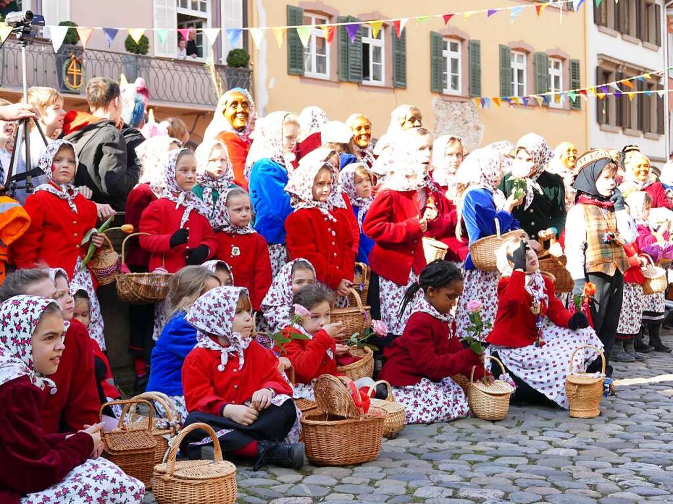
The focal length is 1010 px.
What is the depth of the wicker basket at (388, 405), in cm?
646.1
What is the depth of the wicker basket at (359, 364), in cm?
726.6
